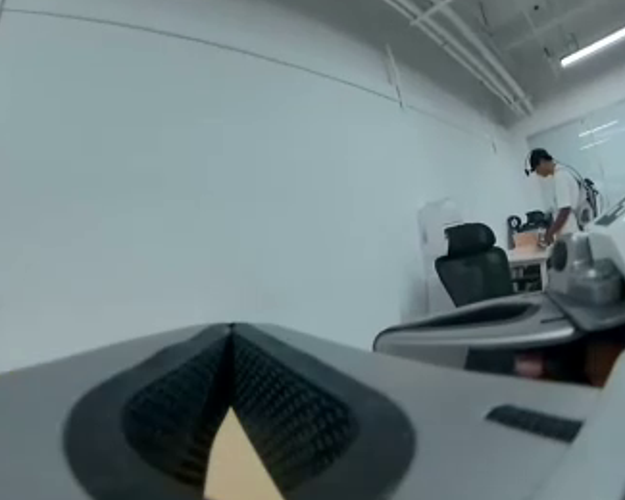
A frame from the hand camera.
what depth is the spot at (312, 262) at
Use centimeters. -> Approx. 123.8 centimeters
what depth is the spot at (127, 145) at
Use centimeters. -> Approx. 75.9 centimeters
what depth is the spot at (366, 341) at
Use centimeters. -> Approx. 143.4 centimeters
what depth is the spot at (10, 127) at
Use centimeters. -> Approx. 50.5 centimeters
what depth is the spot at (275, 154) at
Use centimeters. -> Approx. 115.1 centimeters
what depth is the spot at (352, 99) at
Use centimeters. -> Approx. 153.9 centimeters
